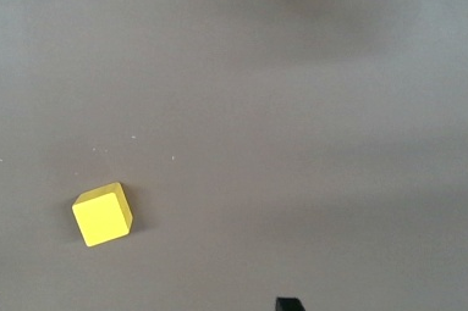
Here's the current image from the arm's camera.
Lateral shift needed to align the end effector with the block located at (103,215)? (in cm) -> Left 5.8 centimeters
how far ahead along the gripper direction is the block located at (103,215)
(in cm) -> 32.8 centimeters
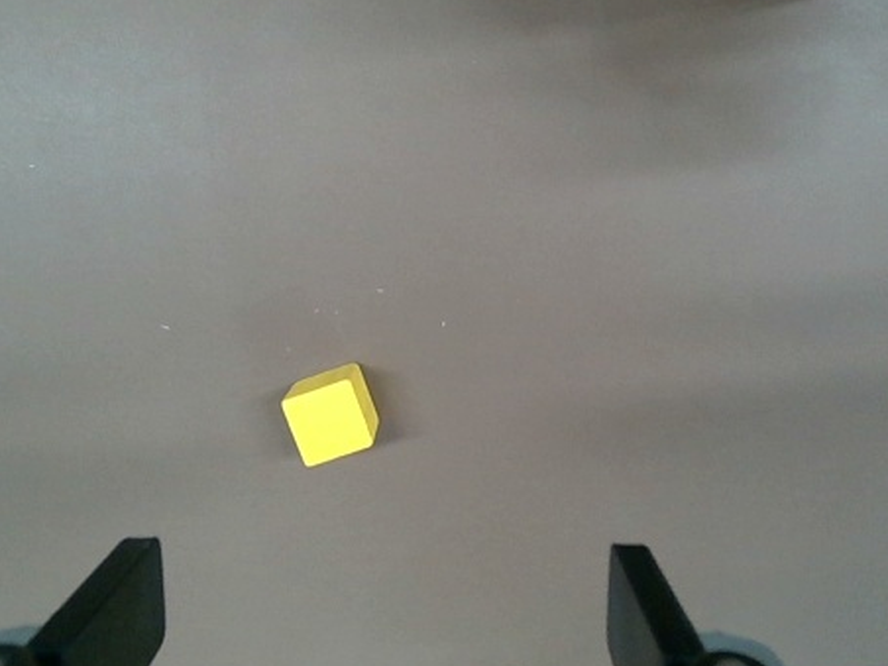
Lateral shift needed to align the end effector with the block located at (331,415)? (in cm) -> Left 5.9 centimeters
how far ahead along the gripper direction is the block located at (331,415)
(in cm) -> 32.9 centimeters
